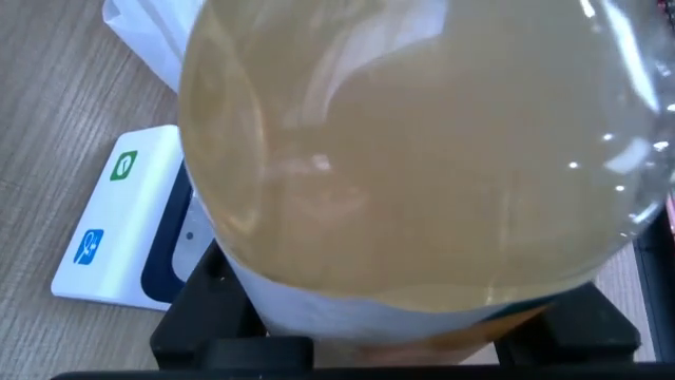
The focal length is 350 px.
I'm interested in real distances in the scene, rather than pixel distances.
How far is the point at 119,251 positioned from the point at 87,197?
2.22 inches

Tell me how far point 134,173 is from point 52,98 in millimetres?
64

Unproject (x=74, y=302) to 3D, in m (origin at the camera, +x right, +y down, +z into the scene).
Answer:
(-0.141, 0.062, 0.184)

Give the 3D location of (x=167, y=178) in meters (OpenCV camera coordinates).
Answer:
(-0.088, -0.005, 0.178)

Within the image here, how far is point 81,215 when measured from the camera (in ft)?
0.629

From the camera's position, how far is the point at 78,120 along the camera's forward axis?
196 millimetres

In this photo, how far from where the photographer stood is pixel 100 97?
0.206 metres

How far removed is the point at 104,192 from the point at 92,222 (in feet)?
0.056

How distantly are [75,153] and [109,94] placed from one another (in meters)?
0.042

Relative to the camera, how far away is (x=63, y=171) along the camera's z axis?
0.187 m

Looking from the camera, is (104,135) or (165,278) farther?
(104,135)

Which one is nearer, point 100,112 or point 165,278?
point 165,278

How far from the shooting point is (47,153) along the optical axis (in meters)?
0.183

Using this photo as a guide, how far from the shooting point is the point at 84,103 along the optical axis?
199 millimetres

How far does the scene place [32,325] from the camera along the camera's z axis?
170 mm

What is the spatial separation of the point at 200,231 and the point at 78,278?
5.9 cm

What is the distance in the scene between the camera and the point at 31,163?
0.177 metres

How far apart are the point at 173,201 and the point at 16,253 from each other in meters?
0.079

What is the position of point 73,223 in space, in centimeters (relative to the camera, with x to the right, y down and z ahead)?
(-14.5, 2.0, 18.8)

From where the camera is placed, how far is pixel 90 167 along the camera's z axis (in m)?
0.198
